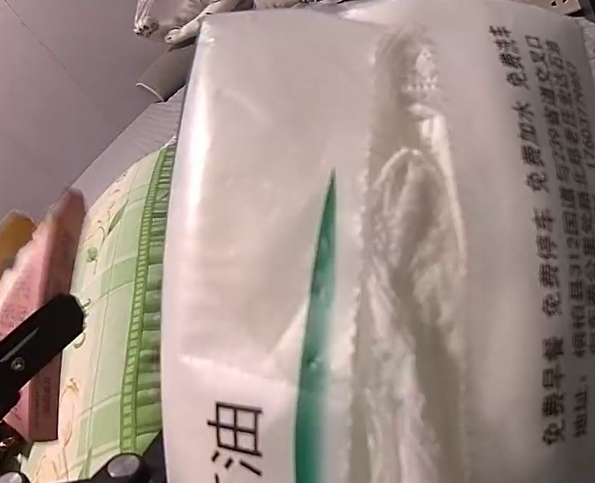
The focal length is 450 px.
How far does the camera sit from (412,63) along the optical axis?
0.07 m

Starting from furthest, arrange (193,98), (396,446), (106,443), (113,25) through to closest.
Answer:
(113,25), (106,443), (193,98), (396,446)

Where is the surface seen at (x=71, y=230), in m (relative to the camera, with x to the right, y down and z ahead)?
(-0.103, -0.006, 0.182)

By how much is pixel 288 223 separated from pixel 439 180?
2.6cm

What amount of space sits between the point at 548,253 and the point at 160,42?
6.772ft

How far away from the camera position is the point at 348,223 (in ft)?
0.23

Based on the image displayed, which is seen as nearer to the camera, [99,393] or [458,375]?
[458,375]

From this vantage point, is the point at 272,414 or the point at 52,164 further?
the point at 52,164

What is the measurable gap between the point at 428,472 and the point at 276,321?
3.4 cm

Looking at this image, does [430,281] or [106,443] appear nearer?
[430,281]

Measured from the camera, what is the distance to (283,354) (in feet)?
0.23

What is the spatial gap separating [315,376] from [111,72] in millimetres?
2186

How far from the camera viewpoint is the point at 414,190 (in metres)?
0.07

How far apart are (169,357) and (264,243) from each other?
28 mm

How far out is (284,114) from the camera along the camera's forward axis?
77mm

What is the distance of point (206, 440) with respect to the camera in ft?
0.23

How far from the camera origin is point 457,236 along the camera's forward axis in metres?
0.07

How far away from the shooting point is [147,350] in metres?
0.33

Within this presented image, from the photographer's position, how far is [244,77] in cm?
8.1

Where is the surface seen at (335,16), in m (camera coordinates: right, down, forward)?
(0.006, -0.045, 0.081)

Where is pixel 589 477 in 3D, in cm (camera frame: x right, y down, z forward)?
(5.1, 4.5, 6.0)

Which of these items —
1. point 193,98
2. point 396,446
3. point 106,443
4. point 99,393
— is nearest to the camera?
point 396,446

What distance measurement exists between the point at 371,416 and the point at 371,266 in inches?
0.93
